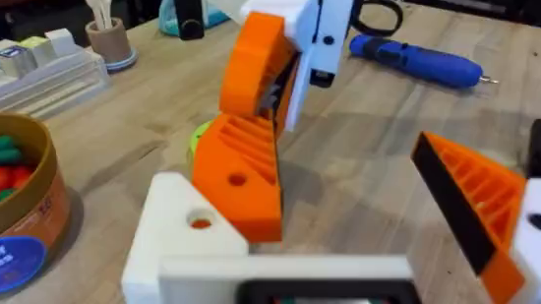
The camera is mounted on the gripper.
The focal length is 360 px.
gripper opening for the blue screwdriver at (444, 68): 44 millimetres
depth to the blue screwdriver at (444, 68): 533 millimetres
